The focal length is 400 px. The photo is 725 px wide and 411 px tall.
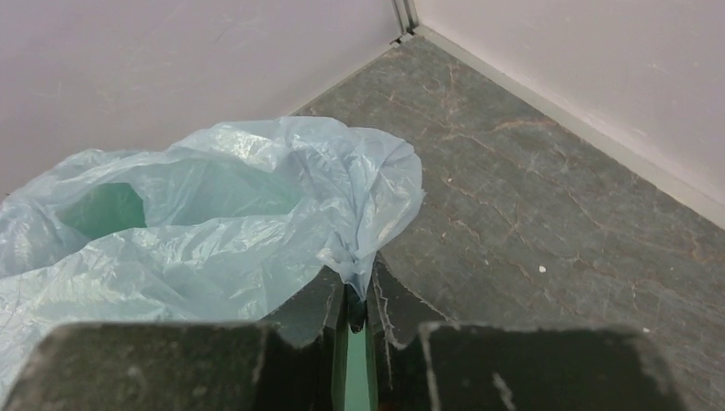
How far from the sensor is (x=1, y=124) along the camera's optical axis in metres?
0.577

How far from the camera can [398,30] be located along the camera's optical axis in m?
0.775

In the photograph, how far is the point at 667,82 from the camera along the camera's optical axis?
1.216ft

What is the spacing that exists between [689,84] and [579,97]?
0.137 m

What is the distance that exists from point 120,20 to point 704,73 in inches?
27.27

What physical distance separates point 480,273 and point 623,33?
10.72 inches

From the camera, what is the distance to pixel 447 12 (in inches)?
25.18

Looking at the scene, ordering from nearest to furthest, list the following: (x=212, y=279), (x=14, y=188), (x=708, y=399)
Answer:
1. (x=212, y=279)
2. (x=708, y=399)
3. (x=14, y=188)

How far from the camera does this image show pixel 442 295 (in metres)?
0.423

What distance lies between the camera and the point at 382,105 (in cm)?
62.8

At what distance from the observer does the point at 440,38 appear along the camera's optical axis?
2.226 ft

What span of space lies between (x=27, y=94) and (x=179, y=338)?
2.403ft

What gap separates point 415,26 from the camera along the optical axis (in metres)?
0.754

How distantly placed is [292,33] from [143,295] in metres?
0.610

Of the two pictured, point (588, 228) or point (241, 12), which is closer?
point (588, 228)

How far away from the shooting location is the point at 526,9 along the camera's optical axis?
0.477m

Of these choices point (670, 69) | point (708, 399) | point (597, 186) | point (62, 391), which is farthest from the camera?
point (597, 186)

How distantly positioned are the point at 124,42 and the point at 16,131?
213 mm

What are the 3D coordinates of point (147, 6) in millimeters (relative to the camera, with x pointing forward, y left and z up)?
(567, 310, 286)

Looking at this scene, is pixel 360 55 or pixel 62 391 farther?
pixel 360 55

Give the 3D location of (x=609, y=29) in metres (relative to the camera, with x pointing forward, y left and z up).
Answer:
(0.393, -0.245, 0.174)

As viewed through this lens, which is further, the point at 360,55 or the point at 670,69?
the point at 360,55

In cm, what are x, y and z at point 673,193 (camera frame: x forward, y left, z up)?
(40.2, -31.6, 1.2)
